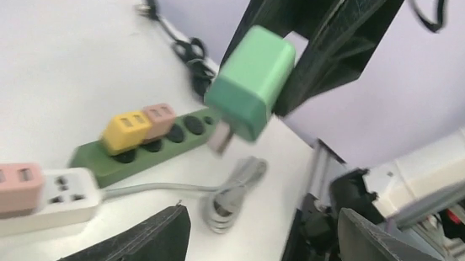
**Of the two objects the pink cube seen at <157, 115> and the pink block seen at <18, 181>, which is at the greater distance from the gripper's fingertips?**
the pink cube

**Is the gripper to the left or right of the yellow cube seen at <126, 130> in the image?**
right

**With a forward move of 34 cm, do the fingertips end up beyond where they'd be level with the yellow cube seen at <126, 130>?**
yes

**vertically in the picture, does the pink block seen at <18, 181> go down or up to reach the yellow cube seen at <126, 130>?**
up

